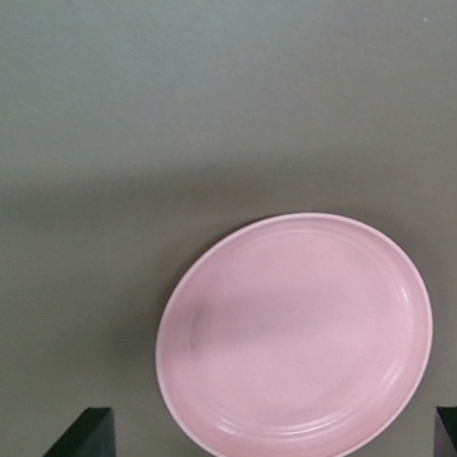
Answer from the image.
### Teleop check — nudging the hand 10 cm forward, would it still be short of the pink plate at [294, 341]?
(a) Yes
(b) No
(a) Yes

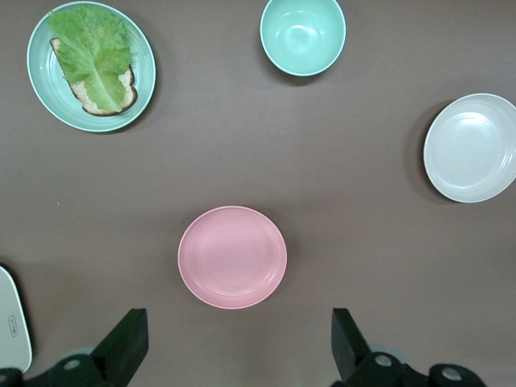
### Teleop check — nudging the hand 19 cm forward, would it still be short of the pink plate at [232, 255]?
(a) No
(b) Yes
(b) Yes

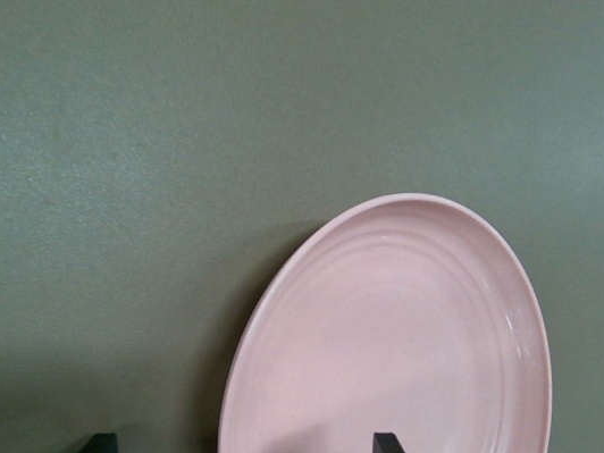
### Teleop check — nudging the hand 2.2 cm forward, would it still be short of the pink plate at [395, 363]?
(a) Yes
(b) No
(a) Yes

